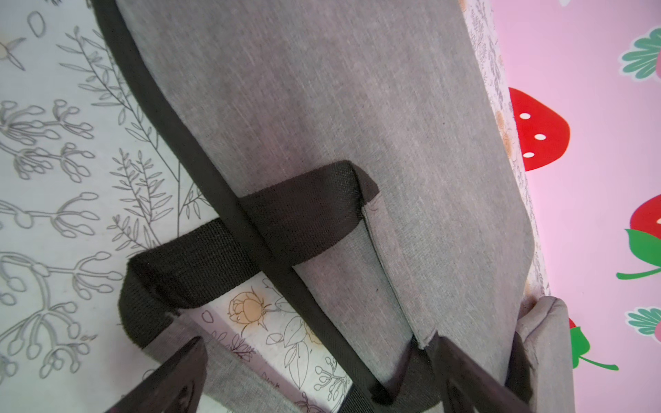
Tell which is farther away: point 68,71 or point 434,279.
point 434,279

Please tell me the depth of point 452,238 as seen from the camera.
18.0 cm

How far is point 171,257 from me, looking through this camera?
10.7 cm

what is distance of point 327,310 to the camera
12.5 cm

